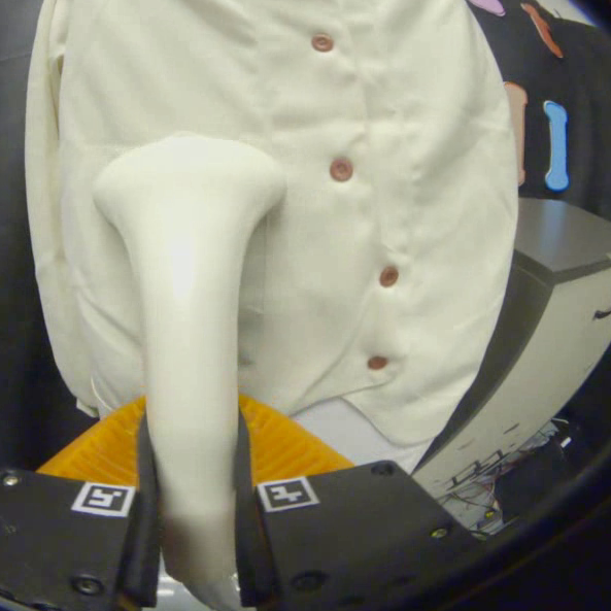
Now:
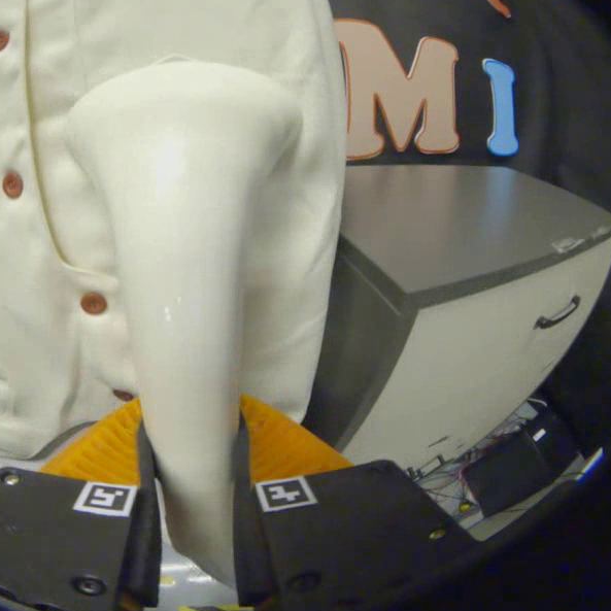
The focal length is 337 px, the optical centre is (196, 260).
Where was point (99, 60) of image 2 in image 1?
[419, 89]
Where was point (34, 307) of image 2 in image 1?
[347, 273]
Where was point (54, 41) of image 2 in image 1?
[383, 60]
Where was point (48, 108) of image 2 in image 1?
[387, 112]
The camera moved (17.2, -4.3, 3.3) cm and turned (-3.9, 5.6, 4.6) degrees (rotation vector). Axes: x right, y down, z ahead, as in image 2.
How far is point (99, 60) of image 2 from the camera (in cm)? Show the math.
In image 1: (419, 89)
Lens distortion: too large to triangulate
Depth ≈ 13.3 cm
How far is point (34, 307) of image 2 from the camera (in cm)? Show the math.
In image 1: (347, 273)
Lens distortion: too large to triangulate
Depth ≈ 17.9 cm
